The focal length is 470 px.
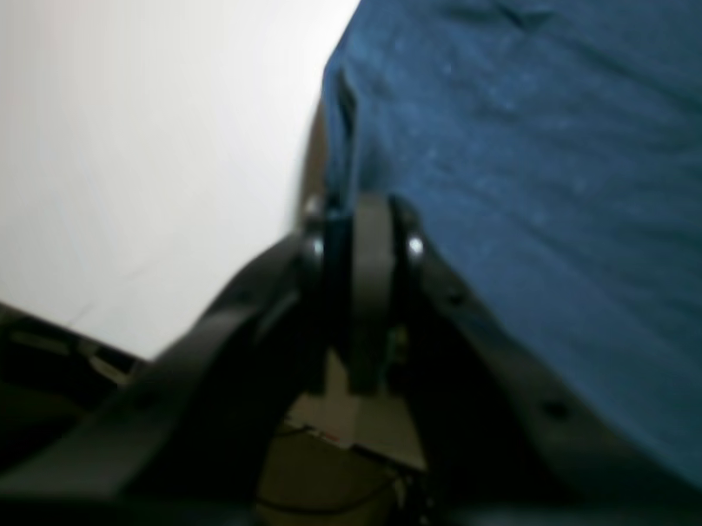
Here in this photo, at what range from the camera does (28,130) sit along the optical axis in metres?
0.185

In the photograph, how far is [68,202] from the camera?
0.180m

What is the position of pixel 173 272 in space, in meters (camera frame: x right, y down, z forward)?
(-0.067, 0.003, 0.177)

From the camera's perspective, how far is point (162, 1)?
0.661ft

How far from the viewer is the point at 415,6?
192mm

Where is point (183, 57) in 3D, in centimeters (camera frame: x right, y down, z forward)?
(-7.0, -8.6, 19.6)

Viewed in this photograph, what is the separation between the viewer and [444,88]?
0.612 ft

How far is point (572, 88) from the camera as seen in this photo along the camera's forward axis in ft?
0.637

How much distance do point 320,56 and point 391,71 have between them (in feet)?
0.116

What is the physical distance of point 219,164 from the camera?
18.7 centimetres

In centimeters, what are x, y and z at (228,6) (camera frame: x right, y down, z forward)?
(-5.3, -11.2, 20.3)

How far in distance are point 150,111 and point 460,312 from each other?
0.163 m

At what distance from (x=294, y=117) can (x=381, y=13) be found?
2.16 inches

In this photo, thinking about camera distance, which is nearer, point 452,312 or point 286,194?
point 452,312

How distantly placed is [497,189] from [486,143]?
1.9cm

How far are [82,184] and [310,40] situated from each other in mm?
110

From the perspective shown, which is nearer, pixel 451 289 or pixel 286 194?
pixel 451 289

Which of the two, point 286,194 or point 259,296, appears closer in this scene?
point 259,296

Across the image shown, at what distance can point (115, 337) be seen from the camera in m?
0.170

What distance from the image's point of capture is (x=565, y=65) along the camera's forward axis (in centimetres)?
19.6
